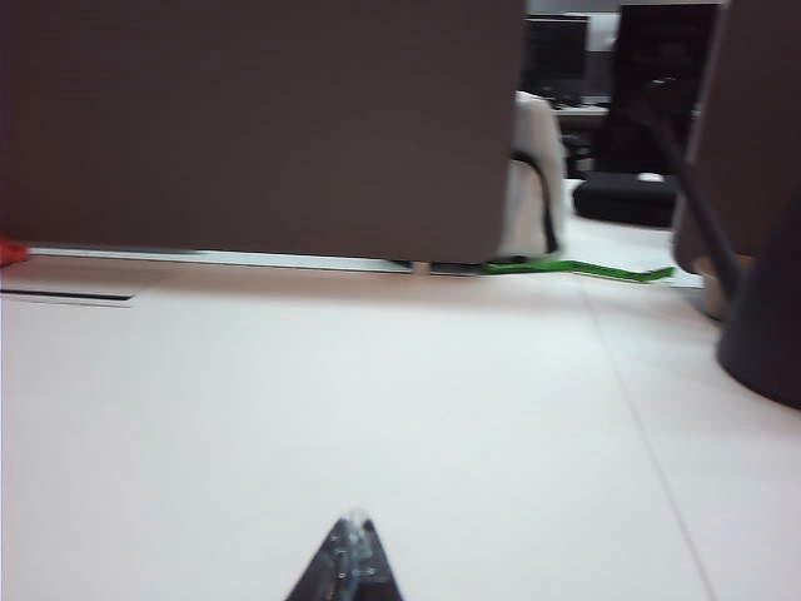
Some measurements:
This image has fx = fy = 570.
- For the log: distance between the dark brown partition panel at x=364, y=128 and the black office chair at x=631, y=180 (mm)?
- 652 mm
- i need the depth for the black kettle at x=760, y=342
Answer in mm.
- 484 mm
